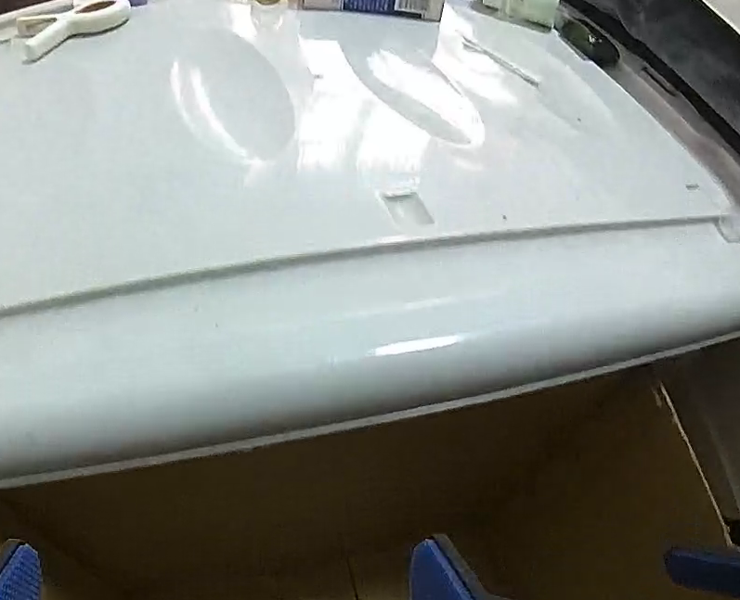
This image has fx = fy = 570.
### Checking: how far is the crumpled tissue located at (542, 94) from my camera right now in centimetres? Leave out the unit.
Crumpled tissue not visible

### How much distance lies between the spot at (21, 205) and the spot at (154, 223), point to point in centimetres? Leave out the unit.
8

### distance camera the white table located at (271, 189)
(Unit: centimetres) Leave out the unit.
27

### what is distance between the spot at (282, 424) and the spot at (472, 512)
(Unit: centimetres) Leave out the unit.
33

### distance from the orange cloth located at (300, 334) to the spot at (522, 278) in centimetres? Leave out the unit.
No orange cloth in view

